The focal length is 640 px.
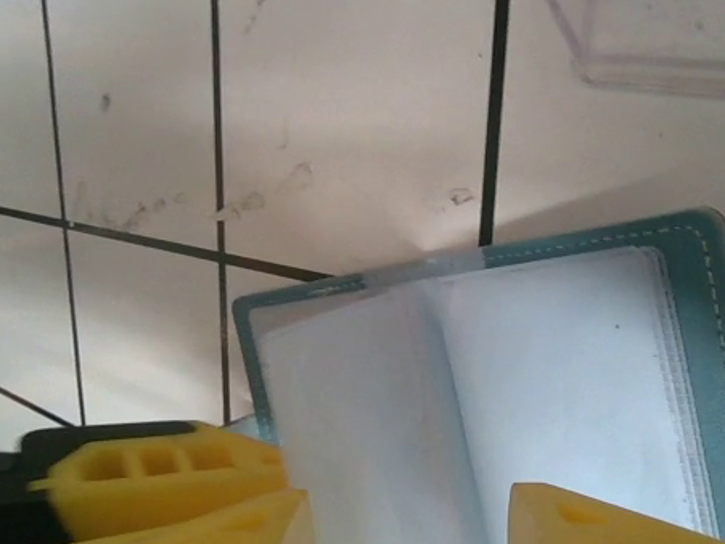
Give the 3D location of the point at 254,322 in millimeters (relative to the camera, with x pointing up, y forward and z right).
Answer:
(-17, 216, -36)

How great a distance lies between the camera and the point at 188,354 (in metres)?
0.246

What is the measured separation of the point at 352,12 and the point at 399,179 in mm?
47

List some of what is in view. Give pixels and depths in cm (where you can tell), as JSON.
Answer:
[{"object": "clear plastic tray", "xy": [717, 37]}, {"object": "card holder", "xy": [605, 375], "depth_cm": 13.4}]

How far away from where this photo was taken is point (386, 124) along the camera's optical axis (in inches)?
6.89

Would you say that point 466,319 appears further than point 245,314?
No

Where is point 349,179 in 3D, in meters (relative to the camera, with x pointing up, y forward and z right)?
(0.027, 0.186, -0.004)

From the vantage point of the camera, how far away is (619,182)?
140 millimetres

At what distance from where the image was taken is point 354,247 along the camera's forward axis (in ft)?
0.620

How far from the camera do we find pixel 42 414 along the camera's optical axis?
32.8 centimetres

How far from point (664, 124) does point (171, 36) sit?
0.164 m

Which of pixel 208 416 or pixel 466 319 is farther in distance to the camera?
pixel 208 416

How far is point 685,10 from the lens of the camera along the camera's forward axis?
0.412ft

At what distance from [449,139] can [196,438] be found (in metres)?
0.099

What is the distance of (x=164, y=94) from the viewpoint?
22.8 cm

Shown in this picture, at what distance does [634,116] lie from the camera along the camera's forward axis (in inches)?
5.36

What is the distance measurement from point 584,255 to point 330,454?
0.226ft

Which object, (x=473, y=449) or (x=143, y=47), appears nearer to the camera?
(x=473, y=449)
